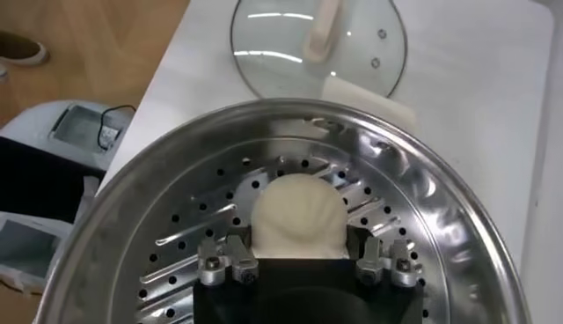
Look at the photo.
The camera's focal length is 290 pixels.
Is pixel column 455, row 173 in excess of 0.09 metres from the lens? Yes
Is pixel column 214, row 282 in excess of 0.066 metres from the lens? Yes
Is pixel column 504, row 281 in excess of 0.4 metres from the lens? No
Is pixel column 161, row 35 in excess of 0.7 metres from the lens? Yes
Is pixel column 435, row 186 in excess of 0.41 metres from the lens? No
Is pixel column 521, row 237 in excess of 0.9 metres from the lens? No
